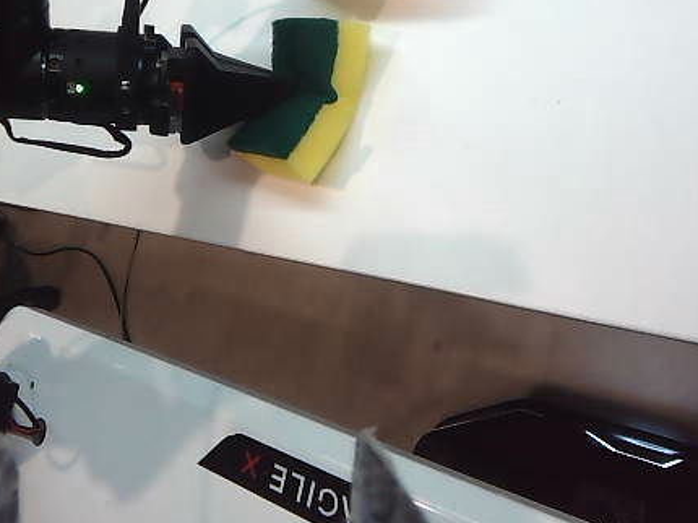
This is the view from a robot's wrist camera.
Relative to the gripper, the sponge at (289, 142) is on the right.
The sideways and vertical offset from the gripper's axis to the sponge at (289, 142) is 0.8 inches right and 5.6 inches down.
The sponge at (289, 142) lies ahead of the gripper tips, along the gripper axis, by 12.7 inches.
